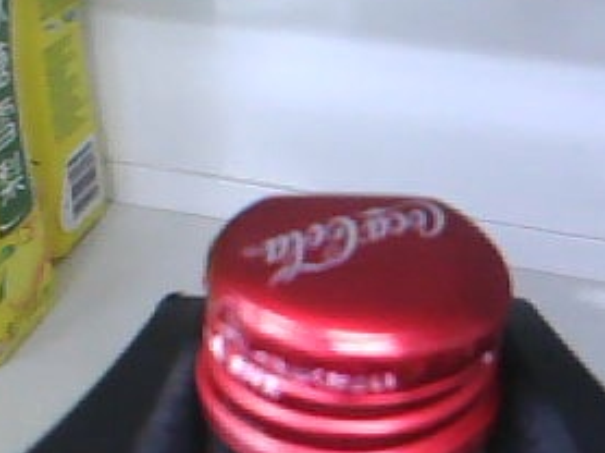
which is deeper point (242, 290) or point (582, 44)
=> Point (582, 44)
I want to know how far point (582, 44) is from the coke at (351, 362).
=> Around 32.1 cm
Would you say point (284, 408) is behind point (603, 44), depth-wise, from the camera's view? True or false?
=> False
What's the length of the vector from point (7, 79) to point (66, 166)?
=> Around 7.2 cm
Of the coke at (351, 362) and point (66, 166), which lies nearer to the camera?
=> The coke at (351, 362)
